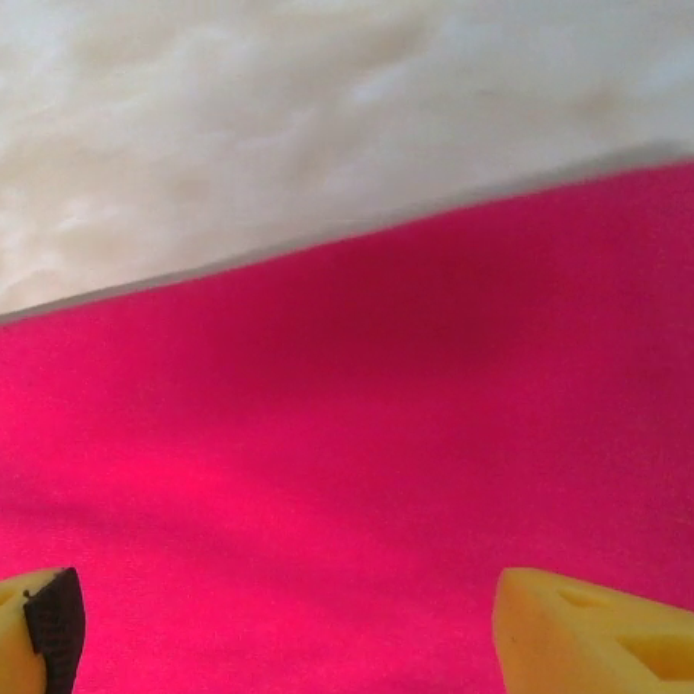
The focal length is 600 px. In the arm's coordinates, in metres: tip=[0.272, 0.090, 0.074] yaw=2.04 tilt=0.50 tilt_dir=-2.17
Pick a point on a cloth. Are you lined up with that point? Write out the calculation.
Cloth: pixel (289, 461)
Where the gripper would land: (347, 508)
Error right in the image ≈ -0.015 m
Error up in the image ≈ 0.012 m
Image right, in the arm's axes = (cos(yaw), sin(yaw)) = (cos(2.04), sin(2.04)) = (-0.452, 0.892)
Image up, in the arm's axes = (-sin(yaw), cos(yaw)) = (-0.892, -0.452)
Move = error right × image right + error up × image up = -0.015 × (-0.452, 0.892) + 0.012 × (-0.892, -0.452) = (-0.004, -0.019) m
Goal = tip + move = (0.272, 0.090) + (-0.004, -0.019) = (0.268, 0.071) m
Length of the move = √((-0.004)² + (-0.019)²) = 0.019 m
Lined up (within 0.02 m)? 0.019 < 0.02, so yes
